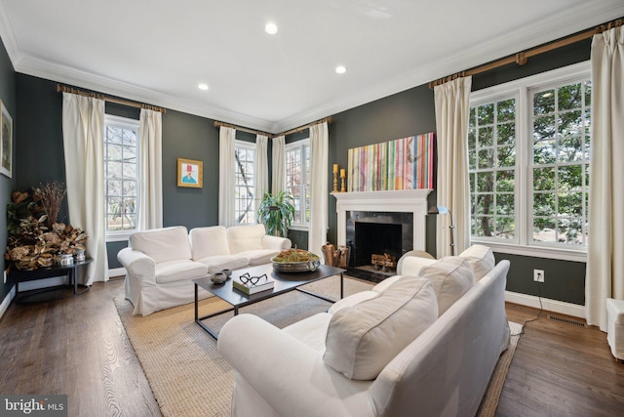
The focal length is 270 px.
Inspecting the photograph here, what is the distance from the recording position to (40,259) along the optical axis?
3139 millimetres

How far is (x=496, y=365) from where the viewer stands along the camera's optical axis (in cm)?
191

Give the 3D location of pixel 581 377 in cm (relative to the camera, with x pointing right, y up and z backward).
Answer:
(178, -111, -179)

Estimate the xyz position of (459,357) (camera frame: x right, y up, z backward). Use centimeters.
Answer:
(61, -61, -111)

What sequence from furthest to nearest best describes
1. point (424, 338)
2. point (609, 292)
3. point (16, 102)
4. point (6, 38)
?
point (16, 102), point (6, 38), point (609, 292), point (424, 338)

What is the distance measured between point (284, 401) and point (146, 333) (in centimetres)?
206

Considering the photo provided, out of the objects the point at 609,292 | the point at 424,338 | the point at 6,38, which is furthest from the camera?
the point at 6,38

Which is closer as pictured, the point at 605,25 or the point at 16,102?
the point at 605,25

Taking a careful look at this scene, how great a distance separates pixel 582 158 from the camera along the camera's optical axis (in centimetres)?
273

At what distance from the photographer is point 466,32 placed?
2.85m

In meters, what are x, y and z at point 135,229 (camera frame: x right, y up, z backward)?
(-2.82, -0.34, -4.33)

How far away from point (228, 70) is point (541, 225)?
13.8 ft

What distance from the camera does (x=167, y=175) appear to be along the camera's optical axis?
4617 mm

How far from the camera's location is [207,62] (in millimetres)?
3422

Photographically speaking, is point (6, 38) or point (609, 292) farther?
point (6, 38)

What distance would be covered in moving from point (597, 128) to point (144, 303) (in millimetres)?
4655

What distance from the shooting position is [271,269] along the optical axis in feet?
9.63

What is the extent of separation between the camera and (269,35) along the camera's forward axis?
2.90 metres

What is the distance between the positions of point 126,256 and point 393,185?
3.50 m

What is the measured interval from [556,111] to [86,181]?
18.9 feet

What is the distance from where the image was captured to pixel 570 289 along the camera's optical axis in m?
2.71

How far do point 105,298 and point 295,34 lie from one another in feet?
12.2
